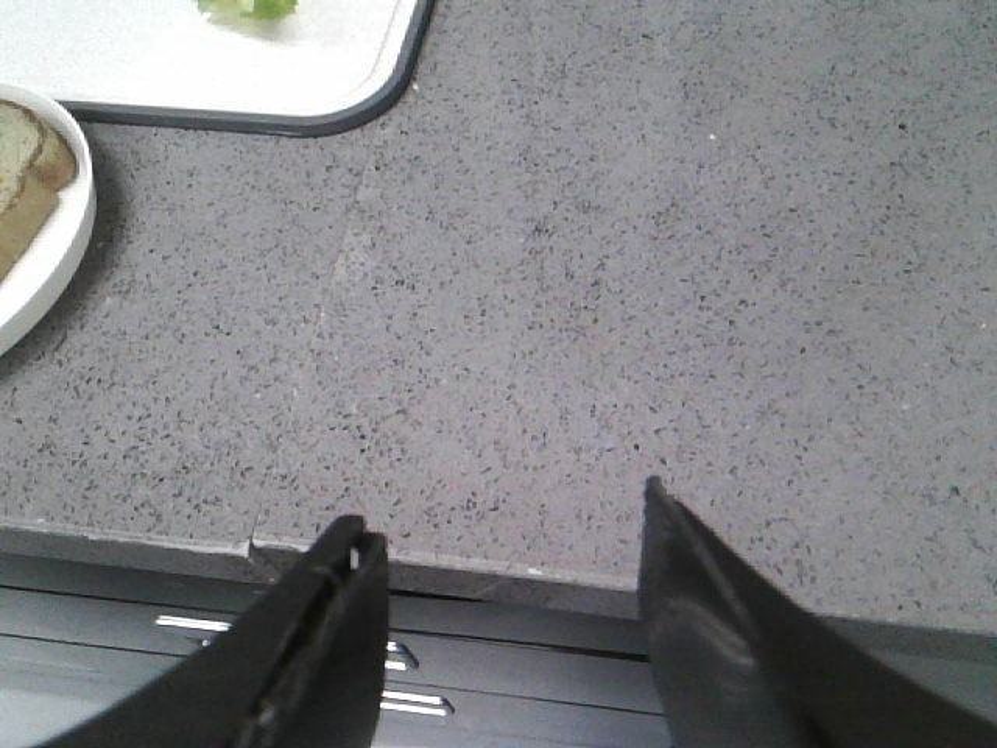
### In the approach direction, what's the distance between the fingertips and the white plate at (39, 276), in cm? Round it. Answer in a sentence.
The fingertips would draw level with the white plate at (39, 276) after a forward move of 21 cm.

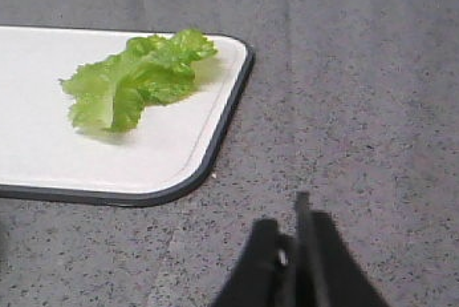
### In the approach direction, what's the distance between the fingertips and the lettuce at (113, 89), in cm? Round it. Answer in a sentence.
The fingertips would draw level with the lettuce at (113, 89) after a forward move of 39 cm.

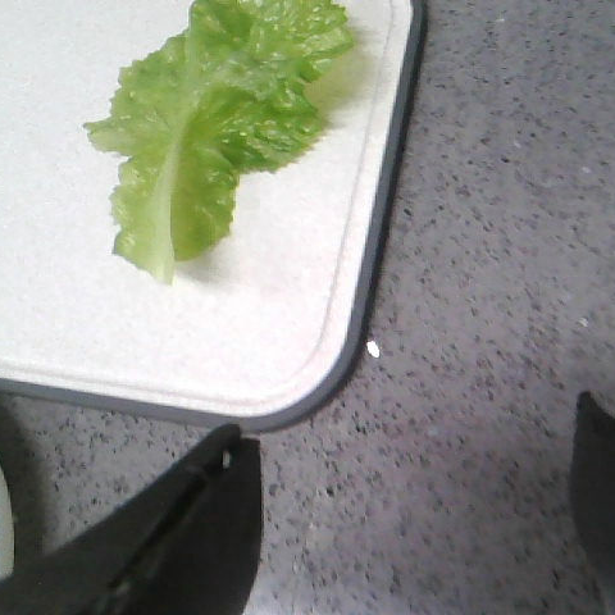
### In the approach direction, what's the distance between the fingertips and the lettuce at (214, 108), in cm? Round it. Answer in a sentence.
The fingertips would draw level with the lettuce at (214, 108) after a forward move of 20 cm.

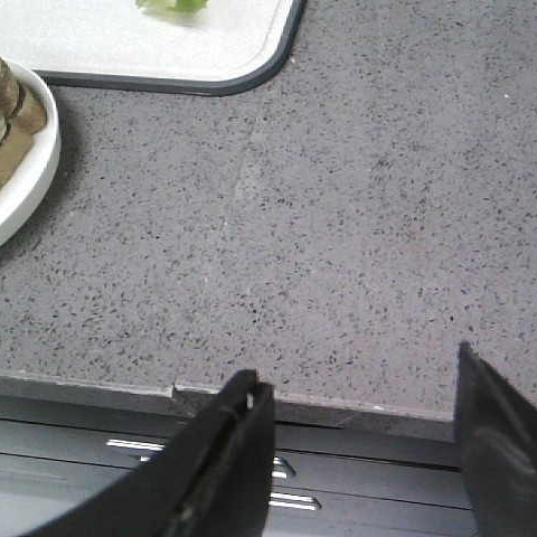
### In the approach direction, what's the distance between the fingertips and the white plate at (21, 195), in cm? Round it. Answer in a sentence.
The fingertips would draw level with the white plate at (21, 195) after a forward move of 19 cm.

